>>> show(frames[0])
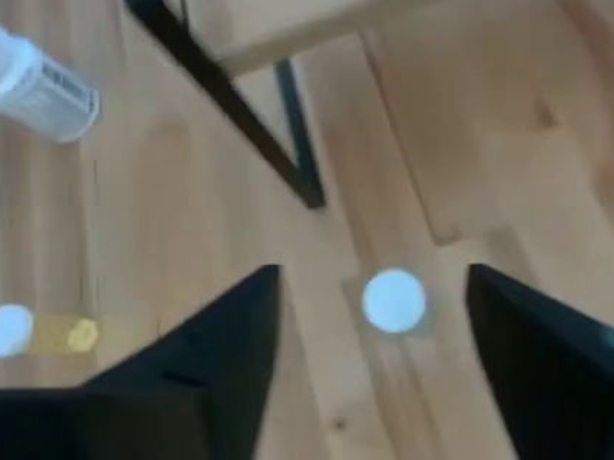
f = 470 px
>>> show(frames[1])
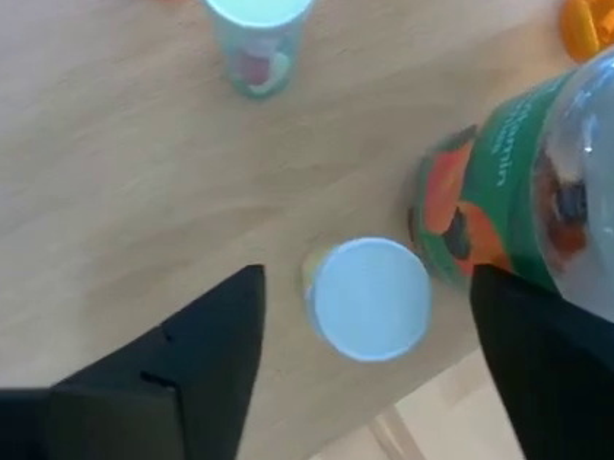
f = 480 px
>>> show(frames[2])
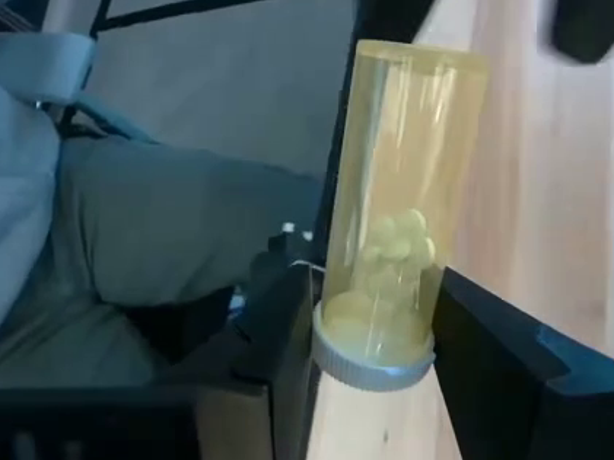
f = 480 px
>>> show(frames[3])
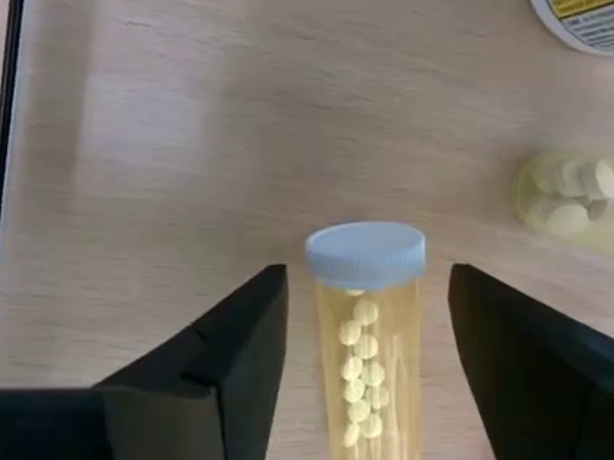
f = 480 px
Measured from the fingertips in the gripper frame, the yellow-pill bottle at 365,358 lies 3 millimetres to the left, 18 millimetres down and 1 millimetre back.
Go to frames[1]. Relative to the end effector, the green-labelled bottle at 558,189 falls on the right.
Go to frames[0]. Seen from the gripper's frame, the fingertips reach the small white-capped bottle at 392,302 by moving 14 millimetres to the right, 49 millimetres down and 75 millimetres forward.
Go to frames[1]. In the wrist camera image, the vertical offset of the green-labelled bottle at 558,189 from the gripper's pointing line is 30 millimetres up.
